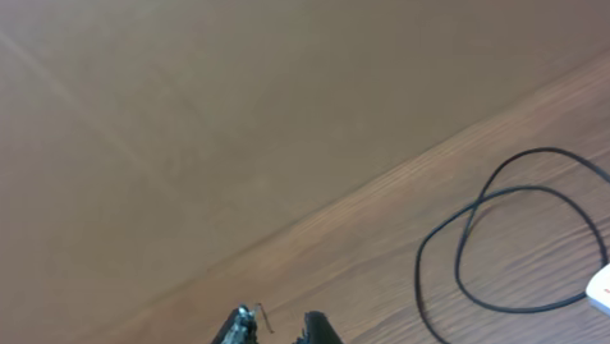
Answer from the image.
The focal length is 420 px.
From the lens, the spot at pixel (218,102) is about 0.63 m away.
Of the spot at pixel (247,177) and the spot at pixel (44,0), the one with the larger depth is the spot at pixel (247,177).
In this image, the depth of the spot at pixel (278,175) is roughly 0.71 m.
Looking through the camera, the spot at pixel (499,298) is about 0.48 m away.
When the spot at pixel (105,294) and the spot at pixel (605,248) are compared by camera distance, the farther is the spot at pixel (105,294).
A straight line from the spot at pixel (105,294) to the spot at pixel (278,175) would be 0.46 m long.
